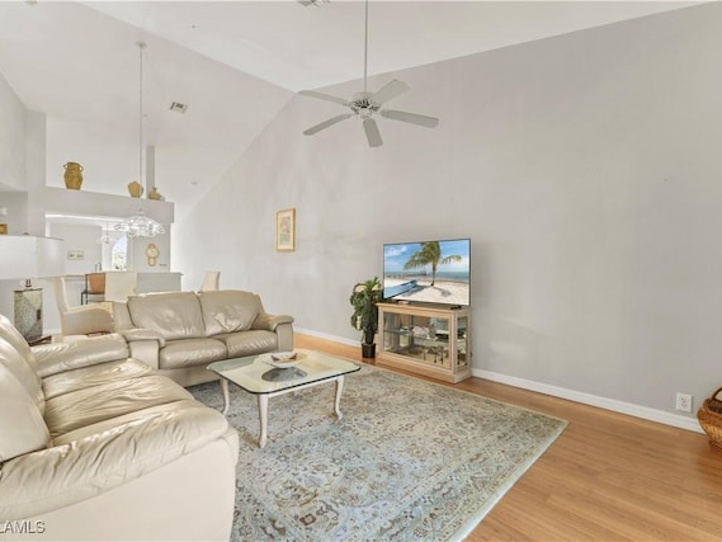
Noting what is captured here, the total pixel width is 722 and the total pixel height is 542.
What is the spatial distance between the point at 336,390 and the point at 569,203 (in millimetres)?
2622

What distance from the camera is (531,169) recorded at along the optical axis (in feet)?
11.7

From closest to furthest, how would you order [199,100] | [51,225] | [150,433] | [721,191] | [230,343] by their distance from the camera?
[150,433]
[721,191]
[230,343]
[199,100]
[51,225]

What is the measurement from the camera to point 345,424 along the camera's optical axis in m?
2.79

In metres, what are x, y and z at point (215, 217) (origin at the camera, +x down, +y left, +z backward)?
(-1.19, 3.25, -8.28)

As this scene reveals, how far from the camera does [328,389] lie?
3.57 metres

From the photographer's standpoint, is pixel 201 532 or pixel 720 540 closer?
pixel 201 532

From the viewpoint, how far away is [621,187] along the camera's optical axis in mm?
3068

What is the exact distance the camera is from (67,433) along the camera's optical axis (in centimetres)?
161

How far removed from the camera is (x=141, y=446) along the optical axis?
128cm

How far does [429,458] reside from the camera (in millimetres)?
2324

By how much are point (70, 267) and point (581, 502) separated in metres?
13.6

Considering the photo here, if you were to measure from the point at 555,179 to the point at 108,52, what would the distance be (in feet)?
18.0

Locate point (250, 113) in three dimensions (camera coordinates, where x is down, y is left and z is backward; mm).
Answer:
(-2721, 1907, -6429)

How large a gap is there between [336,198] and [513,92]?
8.82 feet

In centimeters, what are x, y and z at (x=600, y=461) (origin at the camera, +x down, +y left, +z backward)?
(121, -152, -234)

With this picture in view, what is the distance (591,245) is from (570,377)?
3.97 feet

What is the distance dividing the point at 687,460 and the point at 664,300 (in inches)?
45.1

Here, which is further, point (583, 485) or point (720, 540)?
point (583, 485)

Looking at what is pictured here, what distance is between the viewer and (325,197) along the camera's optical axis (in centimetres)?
566

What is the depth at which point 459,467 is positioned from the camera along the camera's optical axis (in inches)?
87.8

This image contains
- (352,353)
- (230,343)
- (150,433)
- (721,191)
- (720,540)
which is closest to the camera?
(150,433)

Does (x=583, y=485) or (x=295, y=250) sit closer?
(x=583, y=485)
